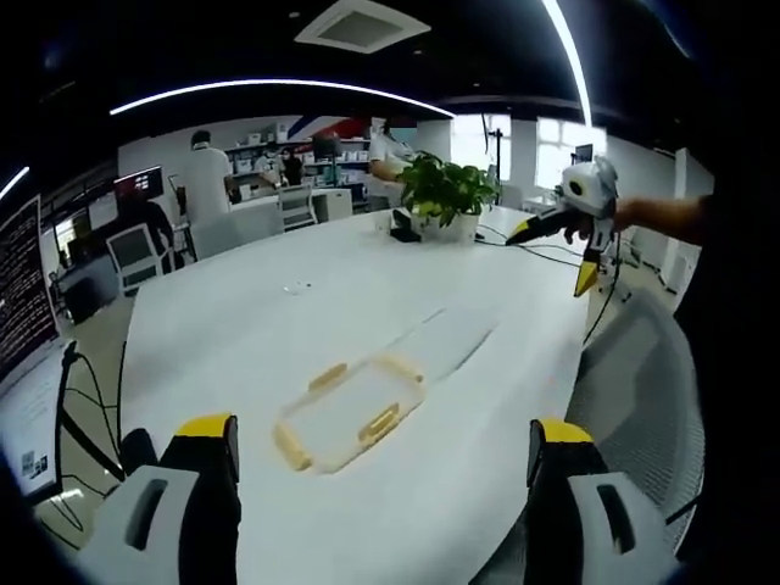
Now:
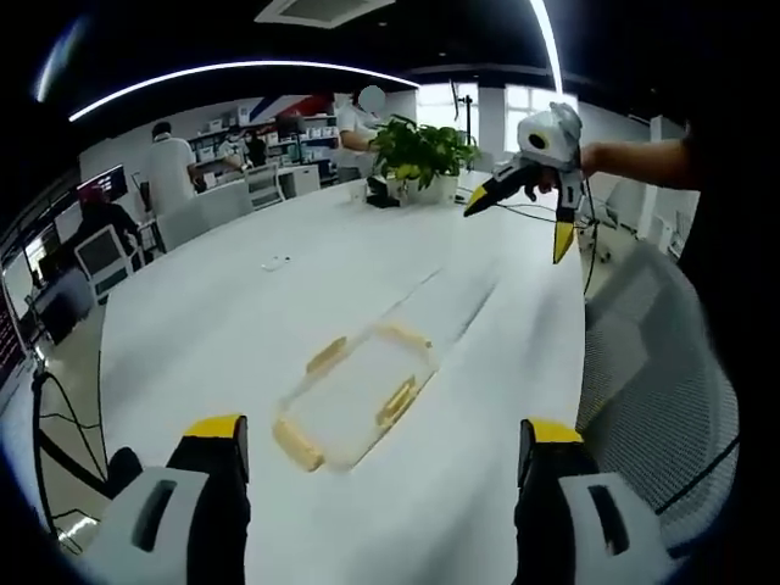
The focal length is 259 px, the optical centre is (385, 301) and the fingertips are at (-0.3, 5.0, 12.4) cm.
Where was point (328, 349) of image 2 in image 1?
[330, 372]
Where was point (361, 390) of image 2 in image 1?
[352, 410]
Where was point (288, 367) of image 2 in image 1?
[291, 383]
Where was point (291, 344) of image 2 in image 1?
[299, 363]
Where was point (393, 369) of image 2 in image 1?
[383, 397]
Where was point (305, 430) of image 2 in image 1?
[298, 436]
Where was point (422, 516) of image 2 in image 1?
[398, 526]
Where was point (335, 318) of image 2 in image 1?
[341, 345]
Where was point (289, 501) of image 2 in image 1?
[276, 492]
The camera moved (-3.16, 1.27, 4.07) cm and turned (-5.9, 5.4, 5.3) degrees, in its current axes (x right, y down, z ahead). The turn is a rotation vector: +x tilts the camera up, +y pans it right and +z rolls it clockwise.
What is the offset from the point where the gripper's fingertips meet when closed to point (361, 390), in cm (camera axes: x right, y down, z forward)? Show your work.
Match in image 1: (352, 410)
Lens distortion: small
Corrected for the turn = (352, 410) rotated by (5.9, -5.4, -5.3) degrees = (337, 385)
Parallax in x = 337 - 361 = -24 px
Pixels from centre = 337 - 385 = -48 px
Depth = (focal length · move right - pixels from centre · move ahead) / parallax = (259 · (-3.16) - (-48) · 4.07) / (-24) = (-818.44 - (-195.36)) / (-24) = -623.08 / (-24) = 26.0 cm
Right of the camera ≈ -2.5 cm
Down from the camera ≈ 9.4 cm
Offset = (right, down, depth) - fingertips = (-2.5, 9.4, 26.0) - (-0.3, 5.0, 12.4) = (-2.2, 4.4, 13.6) cm
Would the fingertips close on that exact spot? no
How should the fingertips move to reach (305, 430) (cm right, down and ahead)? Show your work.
Match in image 1: (298, 436)
Lens distortion: too large to triangulate
Depth by eye ≈ 22.8 cm
Right of the camera ≈ -8.1 cm
Down from the camera ≈ 13.0 cm
Offset = (right, down, depth) - fingertips = (-8.1, 13.0, 22.8) - (-0.3, 5.0, 12.4) = (-7.8, 8.0, 10.4) cm
Would the fingertips close on that exact spot? no
